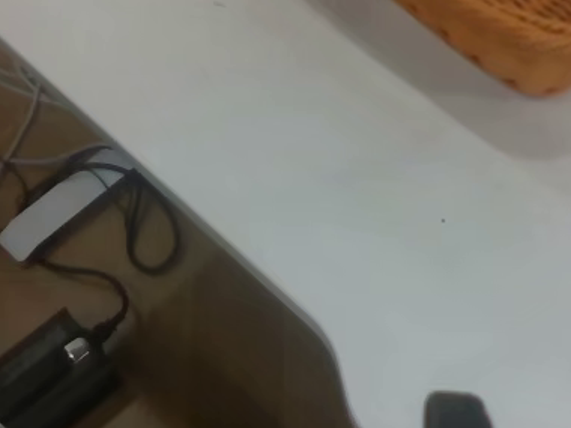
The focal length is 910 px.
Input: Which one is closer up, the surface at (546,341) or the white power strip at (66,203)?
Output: surface at (546,341)
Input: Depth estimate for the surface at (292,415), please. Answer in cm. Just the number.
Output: 124.9
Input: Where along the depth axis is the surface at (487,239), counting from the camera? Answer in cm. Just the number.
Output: 44.6
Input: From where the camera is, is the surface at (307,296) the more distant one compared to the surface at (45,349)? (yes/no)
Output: no
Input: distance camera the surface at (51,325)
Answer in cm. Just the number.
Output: 120.7
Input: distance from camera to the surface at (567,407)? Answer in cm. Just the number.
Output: 40.7
